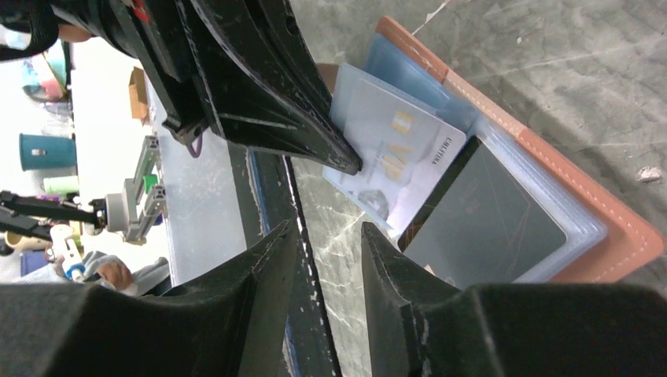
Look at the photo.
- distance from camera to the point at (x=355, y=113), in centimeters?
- approximately 16.6 centimeters
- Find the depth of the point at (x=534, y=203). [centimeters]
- approximately 13.1 centimeters
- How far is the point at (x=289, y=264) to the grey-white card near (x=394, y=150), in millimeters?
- approximately 78 millimeters
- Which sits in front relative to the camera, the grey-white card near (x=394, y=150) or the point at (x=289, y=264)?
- the point at (x=289, y=264)
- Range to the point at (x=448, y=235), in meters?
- approximately 0.166 meters
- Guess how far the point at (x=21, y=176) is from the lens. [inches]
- approximately 86.6 inches
